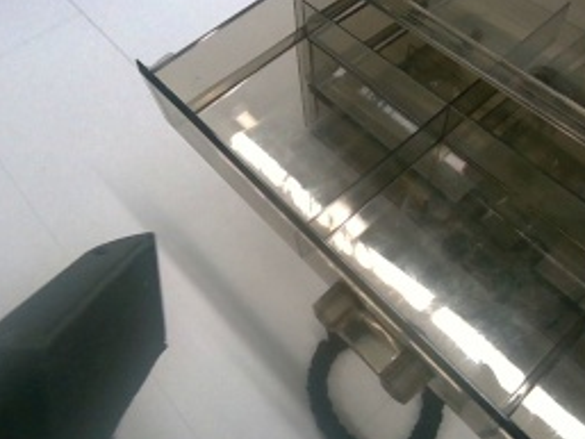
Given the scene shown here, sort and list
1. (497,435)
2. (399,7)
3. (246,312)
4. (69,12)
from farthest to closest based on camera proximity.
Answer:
1. (69,12)
2. (246,312)
3. (399,7)
4. (497,435)

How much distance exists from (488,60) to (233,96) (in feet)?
0.551

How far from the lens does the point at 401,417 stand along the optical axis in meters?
0.193

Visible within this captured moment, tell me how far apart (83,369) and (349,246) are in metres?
0.172

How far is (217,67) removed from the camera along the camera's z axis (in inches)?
7.07

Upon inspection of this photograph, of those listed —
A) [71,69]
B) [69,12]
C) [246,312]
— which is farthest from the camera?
[69,12]

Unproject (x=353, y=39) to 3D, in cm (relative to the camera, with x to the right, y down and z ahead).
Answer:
(2.4, -6.8, 18.6)

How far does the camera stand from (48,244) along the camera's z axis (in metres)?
0.249

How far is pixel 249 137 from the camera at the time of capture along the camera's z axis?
10.57 inches

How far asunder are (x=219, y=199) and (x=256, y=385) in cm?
9.4

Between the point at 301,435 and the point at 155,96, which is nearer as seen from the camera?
the point at 155,96

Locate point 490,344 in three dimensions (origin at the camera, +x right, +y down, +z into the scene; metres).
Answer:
(0.084, 0.053, 0.203)

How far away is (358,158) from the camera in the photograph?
240mm

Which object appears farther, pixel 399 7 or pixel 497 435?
pixel 399 7

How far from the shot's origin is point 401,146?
7.98 inches

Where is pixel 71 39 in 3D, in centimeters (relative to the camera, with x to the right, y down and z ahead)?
(-13.6, -11.2, 31.9)

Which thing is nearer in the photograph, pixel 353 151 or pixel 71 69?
pixel 353 151

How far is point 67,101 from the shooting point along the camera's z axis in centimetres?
29.4

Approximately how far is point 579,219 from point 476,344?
0.249 feet

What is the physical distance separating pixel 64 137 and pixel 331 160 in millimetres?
147

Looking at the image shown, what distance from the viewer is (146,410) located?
0.675 feet

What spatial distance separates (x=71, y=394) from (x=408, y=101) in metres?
0.152

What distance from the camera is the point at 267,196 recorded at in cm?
13.6
